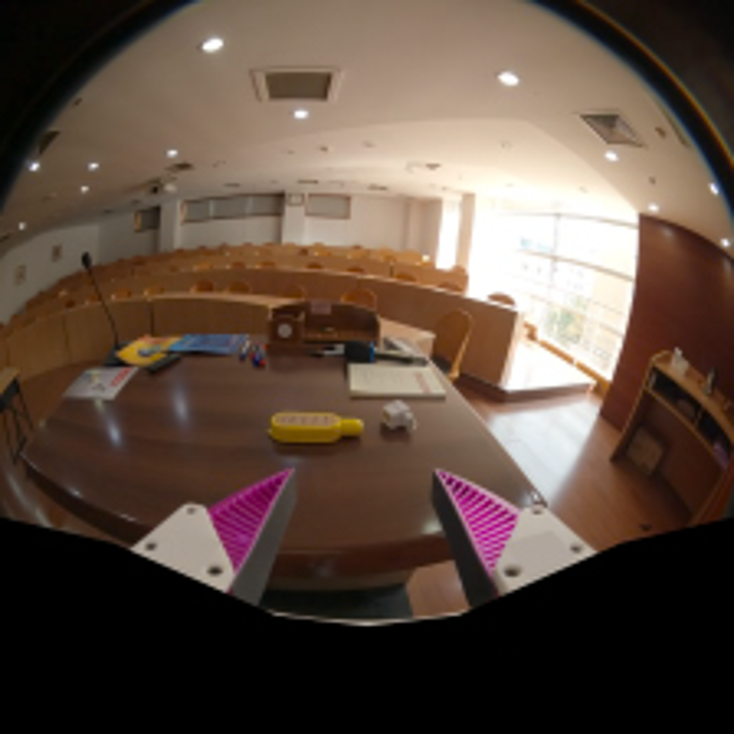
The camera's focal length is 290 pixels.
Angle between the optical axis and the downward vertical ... 66°
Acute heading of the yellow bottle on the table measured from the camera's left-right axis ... 9°
